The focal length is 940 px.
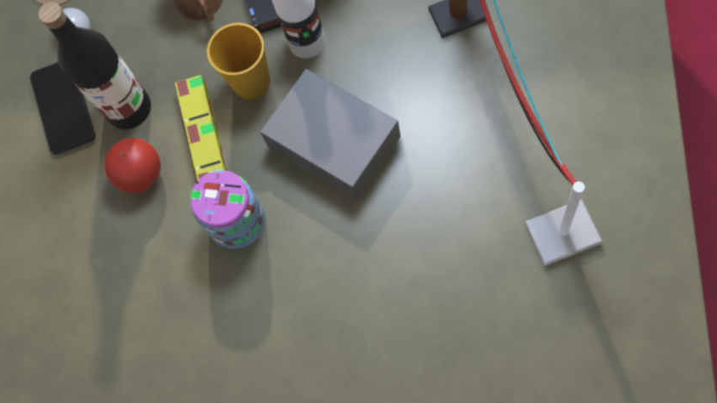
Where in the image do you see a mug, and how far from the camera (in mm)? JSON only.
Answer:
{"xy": [196, 1], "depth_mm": 1493}

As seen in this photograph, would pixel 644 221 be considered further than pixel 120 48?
No

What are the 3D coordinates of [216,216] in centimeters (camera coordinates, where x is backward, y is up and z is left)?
(-131.1, -2.1, 19.7)

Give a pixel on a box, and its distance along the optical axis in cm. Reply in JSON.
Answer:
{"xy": [331, 133], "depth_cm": 138.8}

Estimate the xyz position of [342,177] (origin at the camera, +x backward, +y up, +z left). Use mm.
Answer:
(-1364, 35, 23)

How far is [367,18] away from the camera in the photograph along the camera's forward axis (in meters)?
1.513

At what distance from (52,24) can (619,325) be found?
0.866 m

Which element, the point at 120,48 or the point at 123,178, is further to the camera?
the point at 120,48

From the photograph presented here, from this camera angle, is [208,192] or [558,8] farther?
[558,8]

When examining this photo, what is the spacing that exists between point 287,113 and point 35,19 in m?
0.498

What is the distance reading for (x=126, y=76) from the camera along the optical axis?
1394 millimetres

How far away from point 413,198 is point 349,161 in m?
0.117

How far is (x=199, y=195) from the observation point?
1323 millimetres

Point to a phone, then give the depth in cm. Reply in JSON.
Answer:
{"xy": [61, 110], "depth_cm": 151.0}

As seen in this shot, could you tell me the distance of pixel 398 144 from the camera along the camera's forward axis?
1438 mm

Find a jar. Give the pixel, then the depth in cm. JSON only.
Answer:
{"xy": [227, 209], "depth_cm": 131.3}

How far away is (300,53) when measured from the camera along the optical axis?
1.487m

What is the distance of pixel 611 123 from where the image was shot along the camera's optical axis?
4.635 feet

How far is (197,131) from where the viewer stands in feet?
4.737

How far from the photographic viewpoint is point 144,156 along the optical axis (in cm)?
140.2

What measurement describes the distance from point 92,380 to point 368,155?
518 mm
